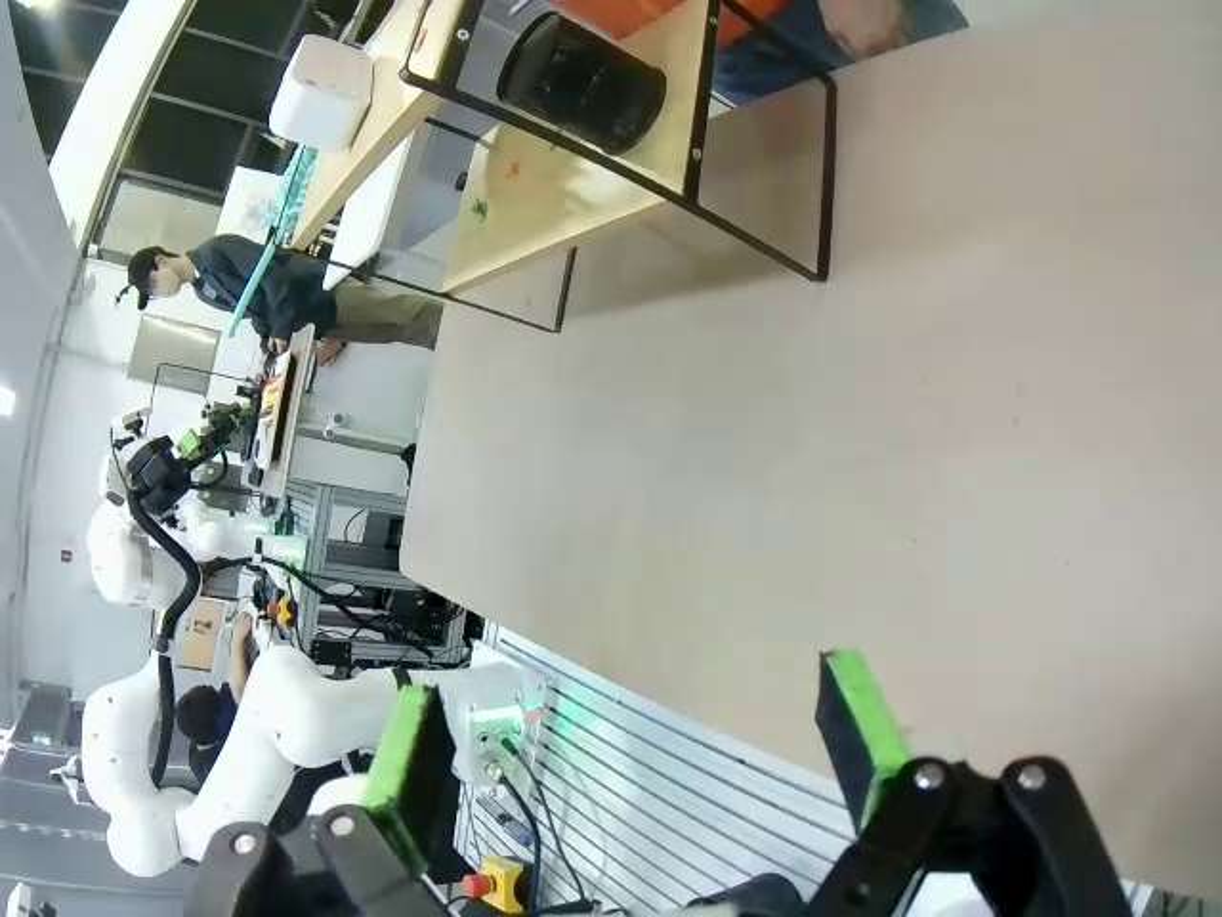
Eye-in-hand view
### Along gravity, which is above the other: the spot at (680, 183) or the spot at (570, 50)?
the spot at (570, 50)

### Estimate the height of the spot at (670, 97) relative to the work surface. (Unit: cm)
16 cm

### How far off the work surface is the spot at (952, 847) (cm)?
32 cm

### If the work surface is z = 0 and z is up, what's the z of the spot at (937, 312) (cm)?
0 cm

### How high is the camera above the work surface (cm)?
42 cm

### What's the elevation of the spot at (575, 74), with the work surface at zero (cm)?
22 cm

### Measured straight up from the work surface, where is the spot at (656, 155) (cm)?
16 cm

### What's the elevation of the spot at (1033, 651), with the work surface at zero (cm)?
0 cm

